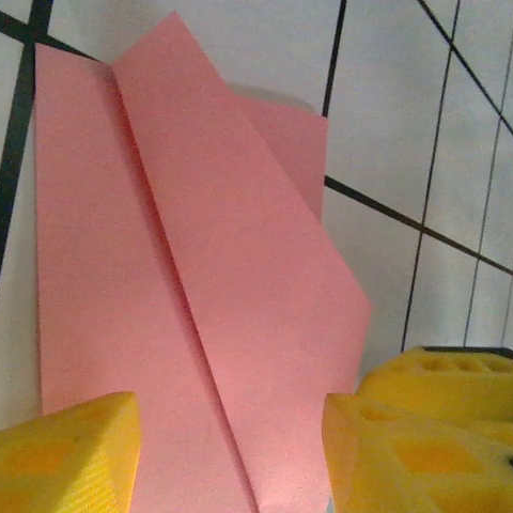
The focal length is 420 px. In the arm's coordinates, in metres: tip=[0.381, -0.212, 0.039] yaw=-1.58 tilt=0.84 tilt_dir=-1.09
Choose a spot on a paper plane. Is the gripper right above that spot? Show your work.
Paper plane: pixel (203, 320)
Where the gripper would land: (155, 377)
Offset right in the picture ≈ 0.016 m
Offset up in the picture ≈ 0.013 m
Picture right, in the arm's axes = (cos(yaw), sin(yaw)) = (cos(-1.58), sin(-1.58)) = (-0.009, -1.000)
Picture up, in the arm's axes = (-sin(yaw), cos(yaw)) = (1.000, -0.009)
Move = offset right × picture right + offset up × picture up = 0.016 × (-0.009, -1.000) + 0.013 × (1.000, -0.009) = (0.013, -0.016) m
Target = tip + move = (0.381, -0.212) + (0.013, -0.016) = (0.394, -0.228) m
Distance to move = √(0.013² + (-0.016)²) = 0.021 m
Lined up (within 0.02 m)? 0.021 ≥ 0.02, so no
